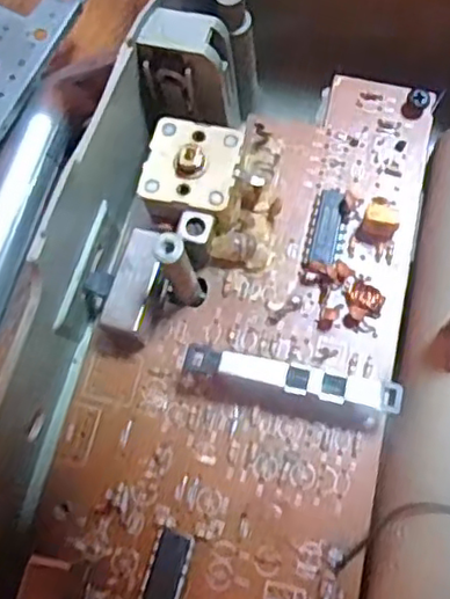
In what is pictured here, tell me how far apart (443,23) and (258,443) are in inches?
4.37

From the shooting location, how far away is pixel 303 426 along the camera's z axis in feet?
0.524

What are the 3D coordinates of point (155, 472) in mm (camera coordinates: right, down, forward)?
(-14, 36, 159)

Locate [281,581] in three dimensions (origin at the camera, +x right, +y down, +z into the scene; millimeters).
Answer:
(12, 56, 151)

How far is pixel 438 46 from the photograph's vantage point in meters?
0.176

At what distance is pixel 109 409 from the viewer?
0.164 metres

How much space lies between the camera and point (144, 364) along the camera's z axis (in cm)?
16.6

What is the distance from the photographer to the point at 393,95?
179mm

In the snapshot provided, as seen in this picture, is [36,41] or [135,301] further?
[36,41]

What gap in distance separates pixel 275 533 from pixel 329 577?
1.4cm

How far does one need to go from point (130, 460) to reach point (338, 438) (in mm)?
45

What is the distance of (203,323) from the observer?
167 millimetres

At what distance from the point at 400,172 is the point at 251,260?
0.044 m

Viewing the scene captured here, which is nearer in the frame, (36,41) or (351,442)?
(351,442)

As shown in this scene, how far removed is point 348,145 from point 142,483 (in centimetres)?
9.3

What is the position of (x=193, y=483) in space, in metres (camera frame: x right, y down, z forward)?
(-0.006, 0.038, 0.158)

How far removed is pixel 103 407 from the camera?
164mm

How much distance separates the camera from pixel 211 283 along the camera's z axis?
0.170 metres

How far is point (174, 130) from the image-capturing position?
167 millimetres

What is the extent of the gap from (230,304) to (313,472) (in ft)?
0.136

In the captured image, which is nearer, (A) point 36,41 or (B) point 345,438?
(B) point 345,438
